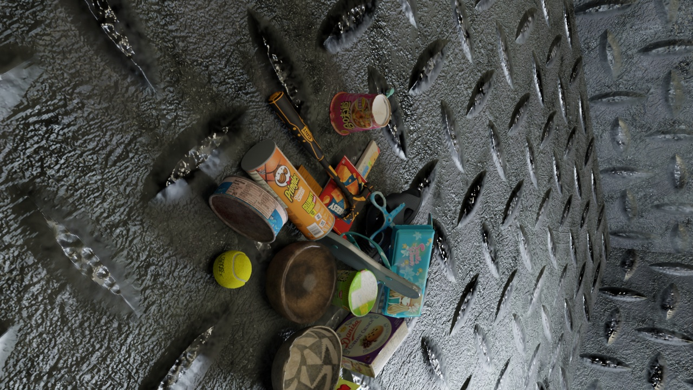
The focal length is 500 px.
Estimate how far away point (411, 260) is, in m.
1.116
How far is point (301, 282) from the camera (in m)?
0.953
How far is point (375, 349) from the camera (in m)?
1.080
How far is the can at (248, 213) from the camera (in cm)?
84.4
